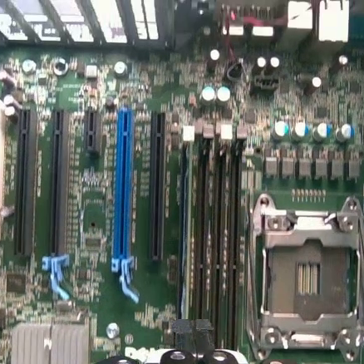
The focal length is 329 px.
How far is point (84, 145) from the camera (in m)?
0.204
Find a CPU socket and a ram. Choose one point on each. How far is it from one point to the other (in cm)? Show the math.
CPU socket: at (309, 278), depth ≈ 20.4 cm
Ram: at (185, 225), depth ≈ 20.3 cm
Offset across the image ≈ 8.5 cm
Depth offset = 20.4 − 20.3 = 0.1 cm
Distance = √(offset across the image² + depth offset²) = √(8.5² + 0.1²) = 8.5 cm
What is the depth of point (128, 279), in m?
0.195
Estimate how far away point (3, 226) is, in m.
0.205
